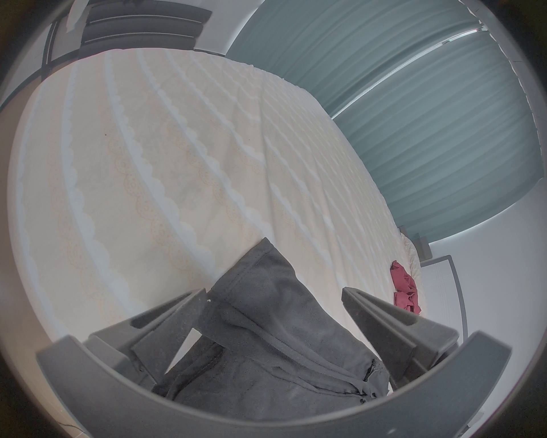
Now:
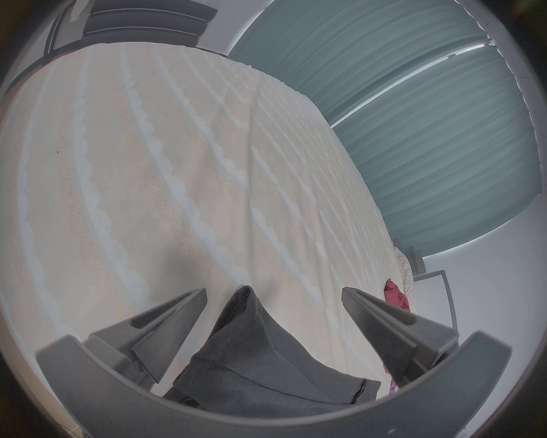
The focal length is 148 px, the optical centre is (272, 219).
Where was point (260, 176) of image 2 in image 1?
[273, 159]
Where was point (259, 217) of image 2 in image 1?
[275, 189]
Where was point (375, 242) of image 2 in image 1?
[380, 224]
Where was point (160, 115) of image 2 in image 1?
[189, 111]
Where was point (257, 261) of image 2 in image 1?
[277, 222]
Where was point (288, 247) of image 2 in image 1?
[300, 215]
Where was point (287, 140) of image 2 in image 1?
[292, 130]
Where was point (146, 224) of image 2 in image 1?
[192, 189]
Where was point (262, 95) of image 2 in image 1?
[266, 92]
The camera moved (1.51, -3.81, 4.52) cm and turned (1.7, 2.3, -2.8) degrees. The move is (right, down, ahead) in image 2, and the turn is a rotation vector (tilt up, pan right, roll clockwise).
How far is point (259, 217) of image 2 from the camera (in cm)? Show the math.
Match in image 1: (275, 189)
Lens distortion: small
With the camera's turn undone = (275, 189) rotated by (-1.7, -2.3, 2.8) degrees = (270, 194)
Parallax in y = 194 - 217 = -23 px
Pixels from centre = 194 - 219 = -25 px
Depth = (focal length * move down - pixels from centre * move ahead) / parallax = (148 * (-3.81) - (-25) * 4.52) / (-23) = (-563.88 - (-113)) / (-23) = -450.88 / (-23) = 19.6 cm
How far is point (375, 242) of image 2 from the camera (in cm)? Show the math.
Match in image 1: (380, 224)
Lens distortion: too large to triangulate
Estimated depth ≈ 61.1 cm
